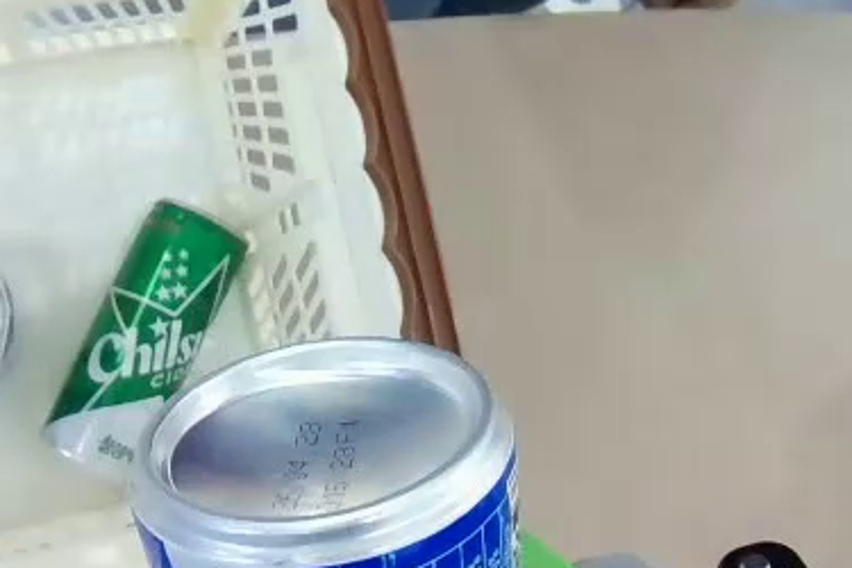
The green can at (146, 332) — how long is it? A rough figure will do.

13 centimetres

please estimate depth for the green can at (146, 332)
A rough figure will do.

37 centimetres

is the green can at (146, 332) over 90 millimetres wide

nope

